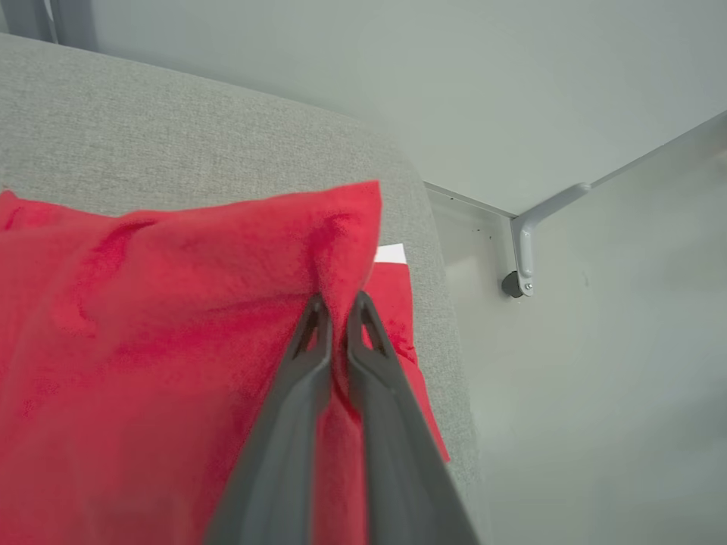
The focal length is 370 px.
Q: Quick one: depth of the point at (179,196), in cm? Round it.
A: 24cm
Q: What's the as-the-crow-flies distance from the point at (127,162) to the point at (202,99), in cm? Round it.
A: 9cm
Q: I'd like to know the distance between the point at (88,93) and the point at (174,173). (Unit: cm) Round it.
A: 8cm
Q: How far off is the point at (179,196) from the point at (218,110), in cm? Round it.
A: 9cm
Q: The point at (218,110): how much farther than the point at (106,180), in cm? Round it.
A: 7cm
